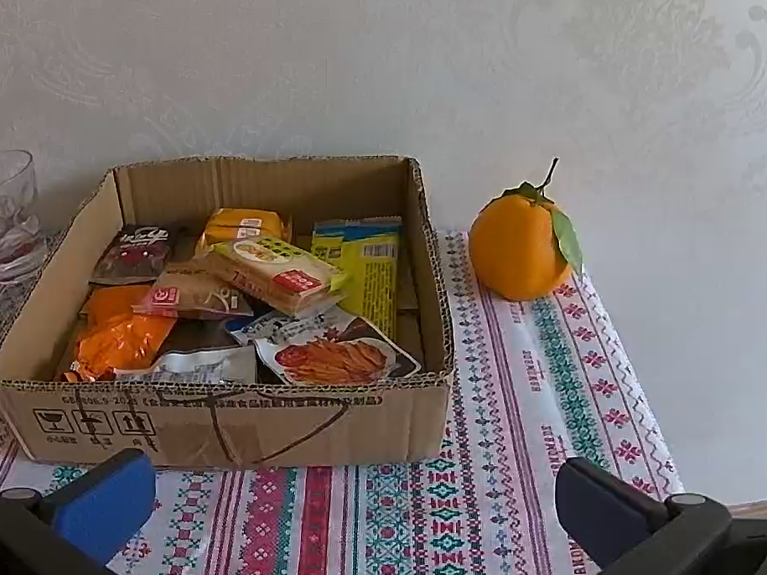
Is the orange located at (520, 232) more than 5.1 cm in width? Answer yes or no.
Yes.
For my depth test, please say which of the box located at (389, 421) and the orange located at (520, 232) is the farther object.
The orange.
